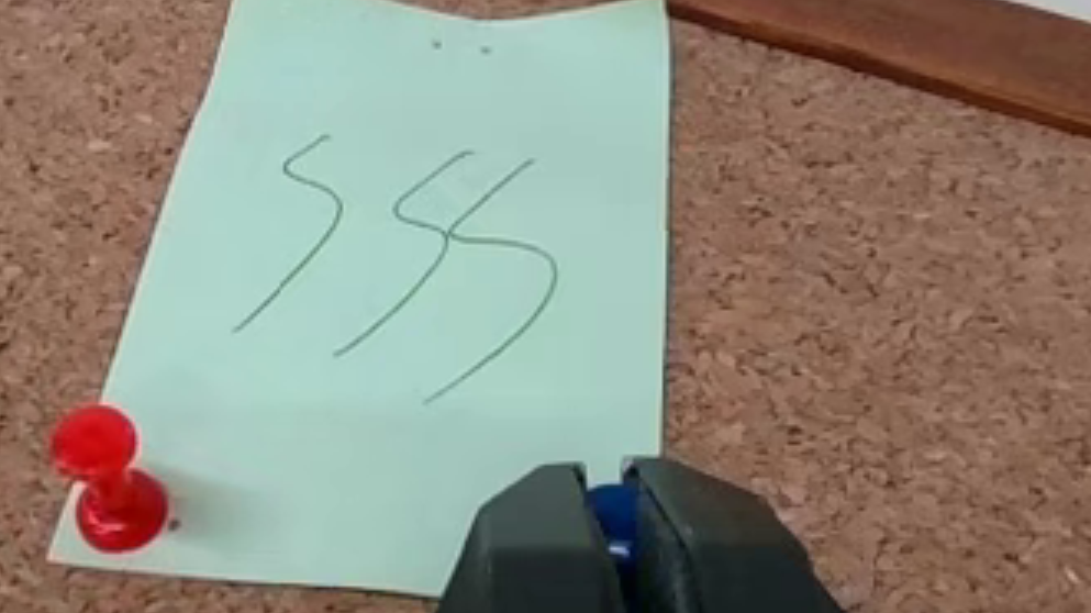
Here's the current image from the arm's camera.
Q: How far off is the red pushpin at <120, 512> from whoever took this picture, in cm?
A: 10.8 cm
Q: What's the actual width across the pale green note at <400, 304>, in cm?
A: 5.1 cm
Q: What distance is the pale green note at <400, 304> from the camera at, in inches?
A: 4.9 in
